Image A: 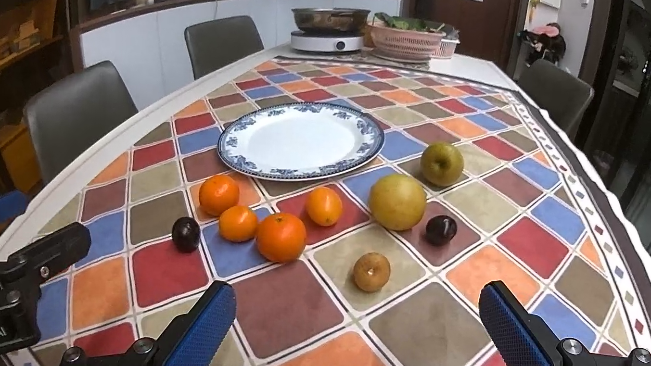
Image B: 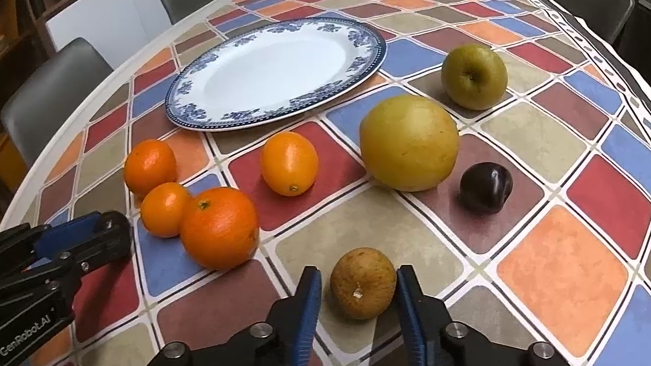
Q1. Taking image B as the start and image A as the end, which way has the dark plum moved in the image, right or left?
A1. Left.

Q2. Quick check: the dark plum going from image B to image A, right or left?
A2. Left.

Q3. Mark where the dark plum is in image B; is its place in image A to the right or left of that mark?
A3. Left.

